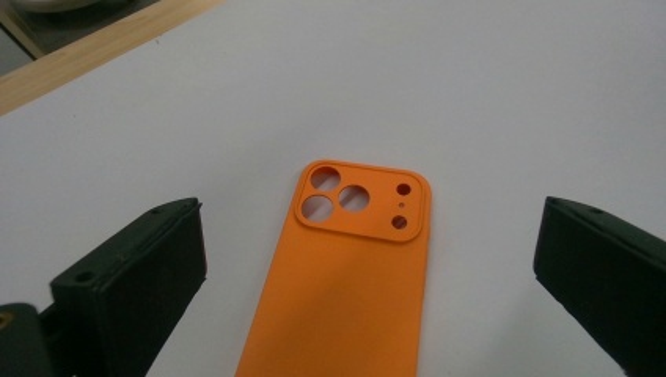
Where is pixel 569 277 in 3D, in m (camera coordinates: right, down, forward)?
(0.056, 0.021, 0.080)

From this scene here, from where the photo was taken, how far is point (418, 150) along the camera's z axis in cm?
21.7

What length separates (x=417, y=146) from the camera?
21.8cm

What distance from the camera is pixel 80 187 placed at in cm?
22.1

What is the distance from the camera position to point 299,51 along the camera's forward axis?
0.278 m

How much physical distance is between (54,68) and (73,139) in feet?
0.444

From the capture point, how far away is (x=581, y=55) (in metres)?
0.250

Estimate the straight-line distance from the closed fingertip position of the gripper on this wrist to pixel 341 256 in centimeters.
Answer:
6.4

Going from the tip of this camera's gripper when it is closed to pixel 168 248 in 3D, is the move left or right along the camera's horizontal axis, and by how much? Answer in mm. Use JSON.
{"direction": "left", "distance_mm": 45}

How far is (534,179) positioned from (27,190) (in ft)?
1.054

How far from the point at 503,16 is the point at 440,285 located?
239mm

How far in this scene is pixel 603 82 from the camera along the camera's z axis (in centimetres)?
23.5

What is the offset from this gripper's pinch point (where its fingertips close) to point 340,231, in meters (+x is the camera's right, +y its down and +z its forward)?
(-0.006, 0.015, 0.063)

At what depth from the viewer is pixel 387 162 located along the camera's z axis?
0.699ft

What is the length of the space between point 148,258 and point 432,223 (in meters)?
0.153

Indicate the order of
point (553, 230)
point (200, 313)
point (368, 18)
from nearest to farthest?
point (553, 230) → point (200, 313) → point (368, 18)

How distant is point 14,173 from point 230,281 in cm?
18.1

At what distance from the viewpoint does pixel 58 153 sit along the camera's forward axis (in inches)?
9.39

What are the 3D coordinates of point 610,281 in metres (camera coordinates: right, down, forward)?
(0.057, 0.019, 0.070)

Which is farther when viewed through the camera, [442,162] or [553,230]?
[442,162]

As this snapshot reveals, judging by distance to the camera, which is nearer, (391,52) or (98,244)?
(98,244)

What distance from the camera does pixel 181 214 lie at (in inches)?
3.13

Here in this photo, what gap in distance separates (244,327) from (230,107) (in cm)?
15.5

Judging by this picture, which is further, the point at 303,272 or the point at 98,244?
the point at 98,244

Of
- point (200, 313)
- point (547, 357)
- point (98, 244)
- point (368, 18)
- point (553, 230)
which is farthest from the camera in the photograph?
point (368, 18)

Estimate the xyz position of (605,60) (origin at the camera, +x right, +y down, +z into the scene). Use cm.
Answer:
(19.8, -9.3, 24.6)

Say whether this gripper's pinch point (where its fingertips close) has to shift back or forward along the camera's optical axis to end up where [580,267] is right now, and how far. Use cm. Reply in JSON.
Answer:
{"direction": "back", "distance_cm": 3.7}
